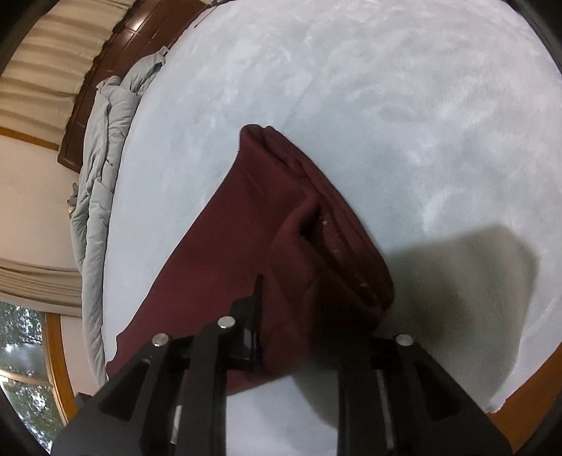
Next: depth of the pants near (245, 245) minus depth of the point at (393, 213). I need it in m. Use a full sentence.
In this image, the pants near (245, 245) is behind the point at (393, 213) by roughly 0.053 m.

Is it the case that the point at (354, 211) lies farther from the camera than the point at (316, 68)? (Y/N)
N

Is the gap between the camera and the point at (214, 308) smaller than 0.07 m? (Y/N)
N

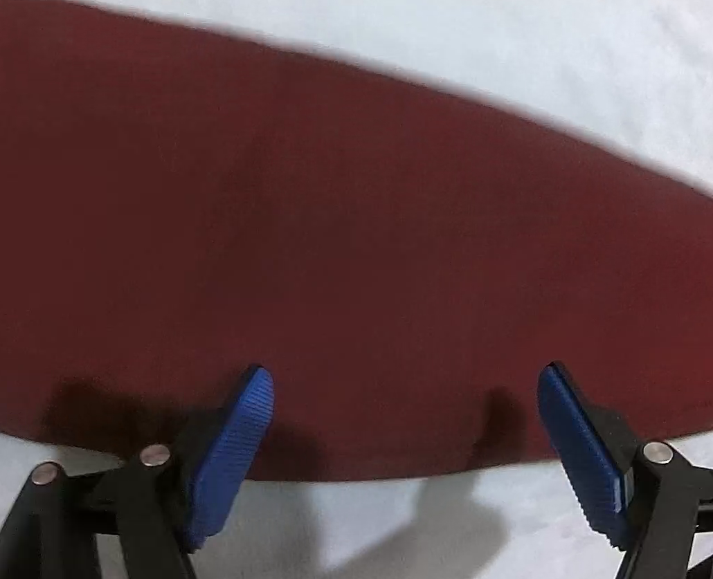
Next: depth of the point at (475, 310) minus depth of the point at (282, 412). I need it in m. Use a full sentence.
In this image, the point at (475, 310) is behind the point at (282, 412) by roughly 0.023 m.

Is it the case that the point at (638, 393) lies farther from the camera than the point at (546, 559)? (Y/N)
Y

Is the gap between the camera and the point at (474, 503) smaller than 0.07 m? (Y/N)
N

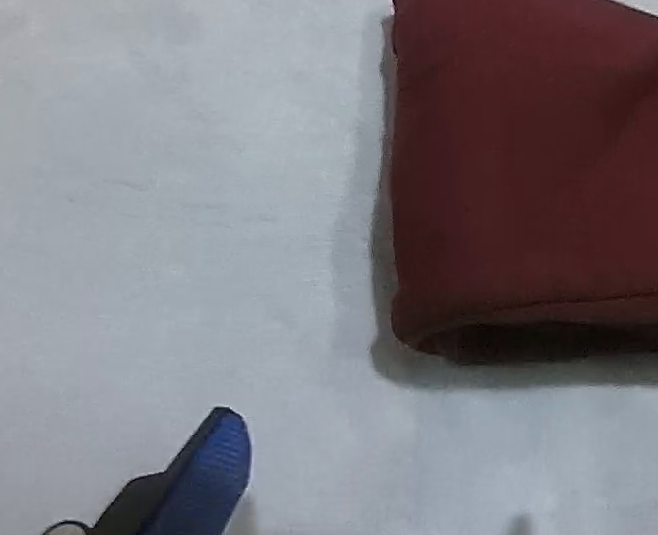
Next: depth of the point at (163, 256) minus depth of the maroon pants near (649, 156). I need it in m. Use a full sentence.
In this image, the point at (163, 256) is behind the maroon pants near (649, 156) by roughly 0.063 m.

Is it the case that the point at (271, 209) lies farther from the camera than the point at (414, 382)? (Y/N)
Y

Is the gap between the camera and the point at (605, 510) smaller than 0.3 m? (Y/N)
Y

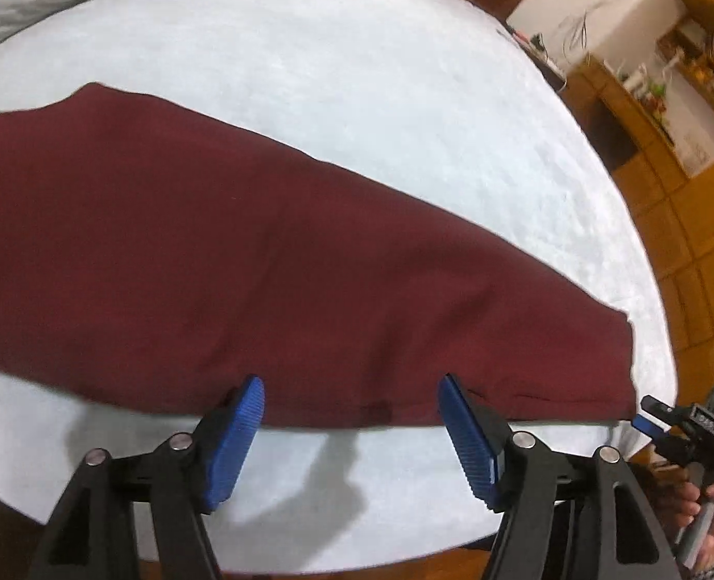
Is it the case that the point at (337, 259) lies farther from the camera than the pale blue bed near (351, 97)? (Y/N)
N

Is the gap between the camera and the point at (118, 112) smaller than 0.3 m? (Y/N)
Y

